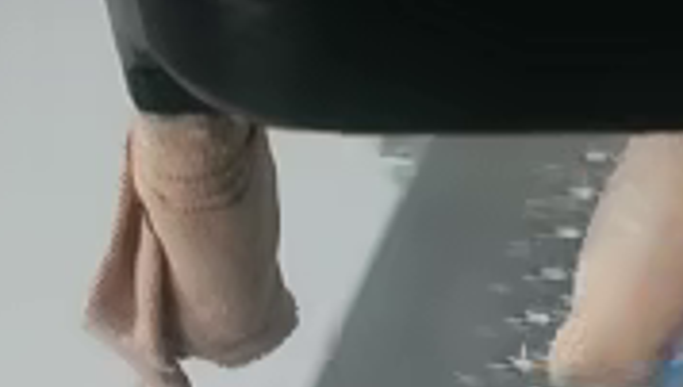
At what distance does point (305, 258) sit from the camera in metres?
0.42

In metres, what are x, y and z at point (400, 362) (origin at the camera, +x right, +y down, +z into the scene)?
(0.020, 0.057, 0.393)

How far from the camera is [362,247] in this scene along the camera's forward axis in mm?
426

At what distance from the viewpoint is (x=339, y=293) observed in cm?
41.2

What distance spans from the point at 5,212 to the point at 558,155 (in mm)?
211

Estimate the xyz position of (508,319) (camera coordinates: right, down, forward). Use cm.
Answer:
(5.8, 4.4, 40.3)

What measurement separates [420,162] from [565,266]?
7.1 cm

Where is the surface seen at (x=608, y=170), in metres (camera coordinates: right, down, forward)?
(0.102, -0.009, 0.446)

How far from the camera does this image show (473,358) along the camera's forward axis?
1.291 ft

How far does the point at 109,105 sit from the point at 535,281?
18.5 centimetres

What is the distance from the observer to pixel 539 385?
38.7 cm

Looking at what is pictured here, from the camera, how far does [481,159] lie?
45.0 cm

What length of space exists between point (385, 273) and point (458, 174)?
0.06m

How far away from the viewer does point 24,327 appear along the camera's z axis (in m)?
0.41

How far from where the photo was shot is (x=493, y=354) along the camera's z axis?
395 millimetres

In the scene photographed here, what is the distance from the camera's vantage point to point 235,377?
0.39 m
